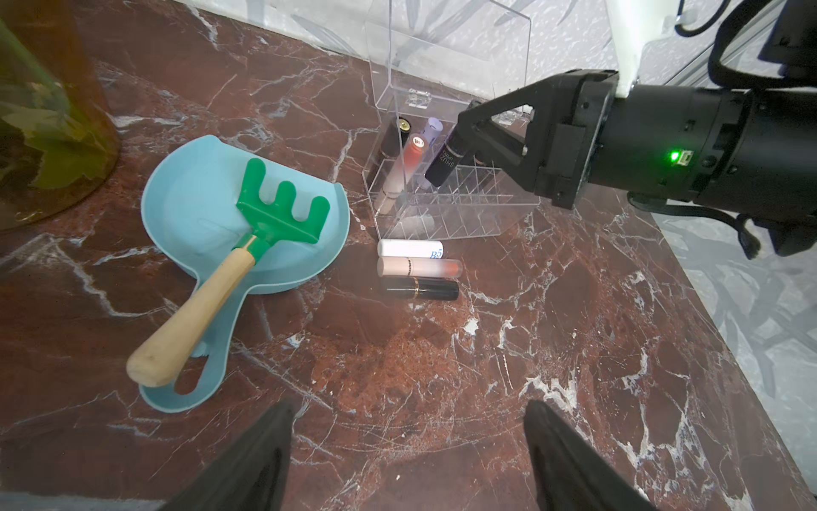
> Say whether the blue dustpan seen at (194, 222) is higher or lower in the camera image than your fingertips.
higher
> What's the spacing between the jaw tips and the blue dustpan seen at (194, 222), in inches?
approx. 8.9 in
